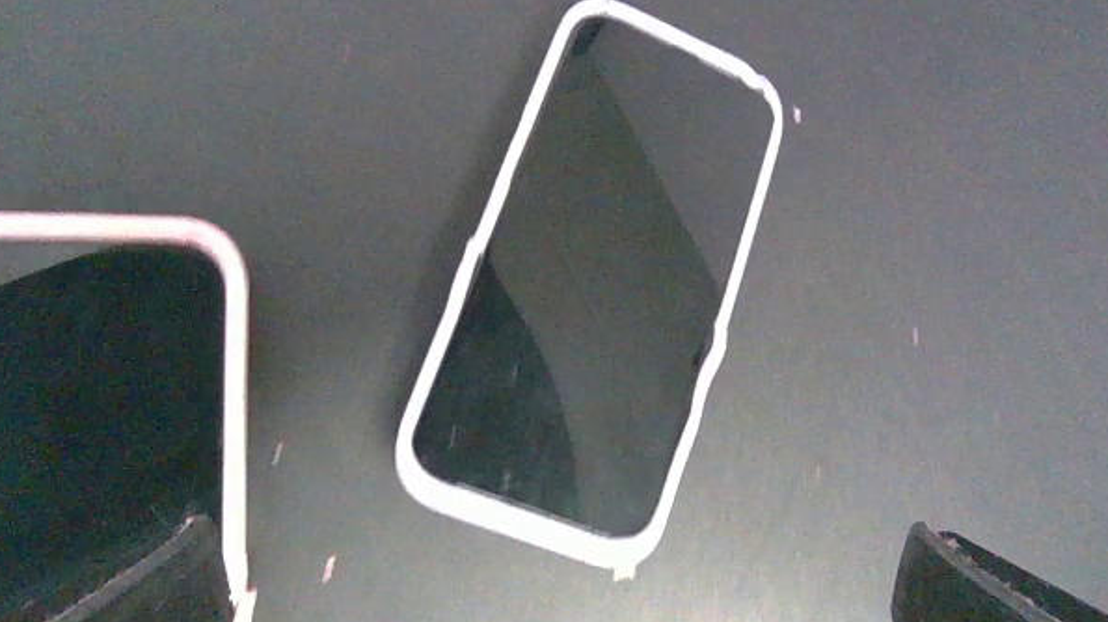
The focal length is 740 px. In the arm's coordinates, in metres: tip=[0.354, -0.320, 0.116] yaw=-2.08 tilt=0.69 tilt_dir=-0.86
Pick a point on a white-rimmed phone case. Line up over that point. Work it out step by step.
White-rimmed phone case: pixel (615, 554)
Where the gripper would land: (458, 514)
Error right in the picture ≈ 0.044 m
Error up in the picture ≈ -0.012 m
Picture right, in the arm's axes = (cos(yaw), sin(yaw)) = (cos(-2.08), sin(-2.08)) = (-0.487, -0.873)
Picture up, in the arm's axes = (-sin(yaw), cos(yaw)) = (0.873, -0.487)
Move = error right × picture right + error up × picture up = 0.044 × (-0.487, -0.873) + (-0.012) × (0.873, -0.487) = (-0.032, -0.033) m
Target = tip + move = (0.354, -0.320) + (-0.032, -0.033) = (0.322, -0.353) m
Length of the move = √((-0.032)² + (-0.033)²) = 0.046 m
Lined up to begin with (within 0.02 m)? 0.046 ≥ 0.02, so no
